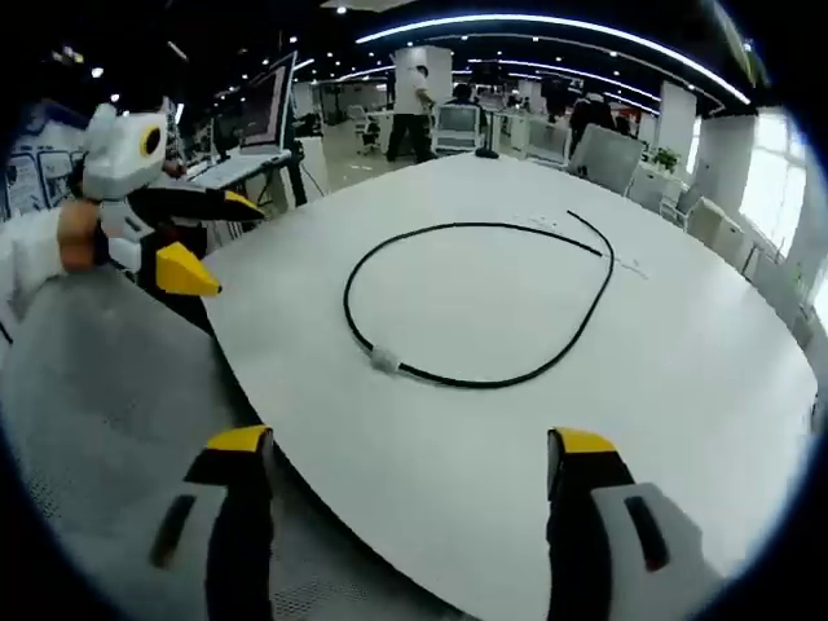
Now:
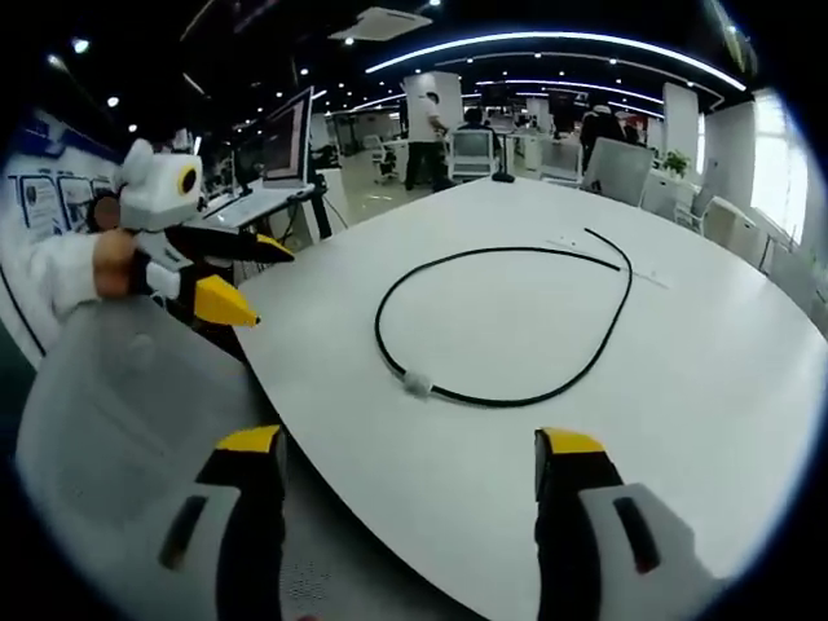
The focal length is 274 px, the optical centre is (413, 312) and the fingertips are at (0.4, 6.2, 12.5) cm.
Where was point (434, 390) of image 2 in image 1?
[402, 368]
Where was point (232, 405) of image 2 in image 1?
[199, 380]
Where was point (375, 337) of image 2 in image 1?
[344, 309]
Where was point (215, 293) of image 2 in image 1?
[176, 262]
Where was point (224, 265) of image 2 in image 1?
[191, 225]
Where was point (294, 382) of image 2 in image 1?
[260, 355]
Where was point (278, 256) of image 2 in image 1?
[247, 214]
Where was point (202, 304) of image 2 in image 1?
[163, 275]
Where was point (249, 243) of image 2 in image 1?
[217, 202]
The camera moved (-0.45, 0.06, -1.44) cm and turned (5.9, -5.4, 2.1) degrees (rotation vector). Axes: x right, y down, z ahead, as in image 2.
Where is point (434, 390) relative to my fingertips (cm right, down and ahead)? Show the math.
Match in image 1: (402, 368)
Lens distortion: small
With the camera's turn undone = (402, 368) rotated by (-5.9, 5.4, -2.1) degrees = (431, 398)
Shift in y = 398 − 390 = 8 px, too small to triangulate
Estimated depth ≈ 27.6 cm
Right of the camera ≈ 2.2 cm
Down from the camera ≈ 8.2 cm
From the fingertips = (right, down, depth) − fingertips = (2.2, 8.2, 27.6) − (0.4, 6.2, 12.5) = (1.8, 2.0, 15.1) cm
Is that point where the fingertips would close? no
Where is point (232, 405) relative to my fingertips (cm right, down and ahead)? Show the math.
Match in image 1: (199, 380)
Lens distortion: too large to triangulate
Estimated depth ≈ 24.6 cm
Right of the camera ≈ -20.4 cm
Down from the camera ≈ 10.6 cm
From the fingertips = (right, down, depth) − fingertips = (-20.4, 10.6, 24.6) − (0.4, 6.2, 12.5) = (-20.8, 4.4, 12.1) cm
Is that point where the fingertips would close? no
